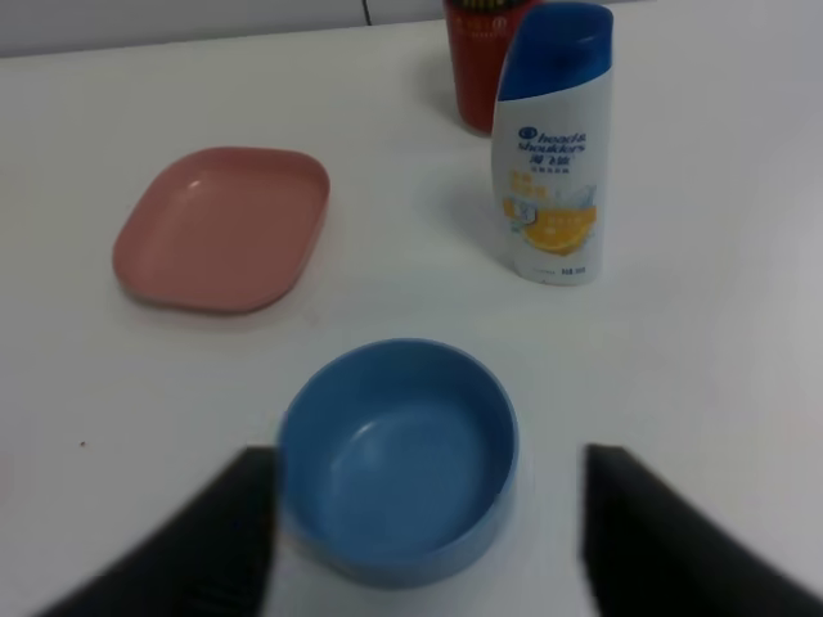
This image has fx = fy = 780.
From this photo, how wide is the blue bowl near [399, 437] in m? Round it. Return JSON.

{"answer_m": 0.11}

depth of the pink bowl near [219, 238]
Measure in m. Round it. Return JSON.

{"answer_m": 0.53}

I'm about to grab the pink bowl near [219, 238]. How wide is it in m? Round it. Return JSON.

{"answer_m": 0.13}

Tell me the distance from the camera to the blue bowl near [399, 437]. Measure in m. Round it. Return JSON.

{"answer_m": 0.41}

